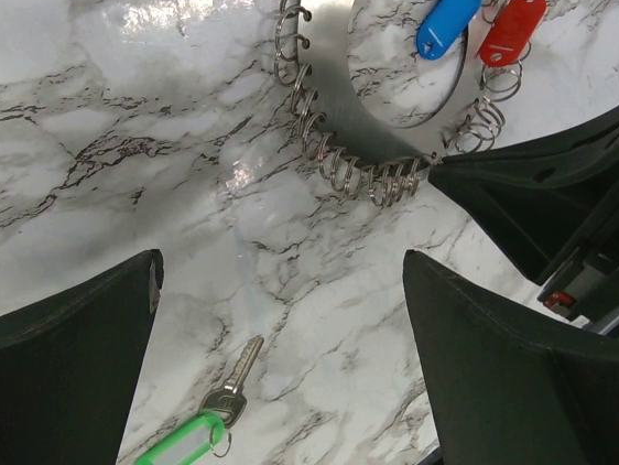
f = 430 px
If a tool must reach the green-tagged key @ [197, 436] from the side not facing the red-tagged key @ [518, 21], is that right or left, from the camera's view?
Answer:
left
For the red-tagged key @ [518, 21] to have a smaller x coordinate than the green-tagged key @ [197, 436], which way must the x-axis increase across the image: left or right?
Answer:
left
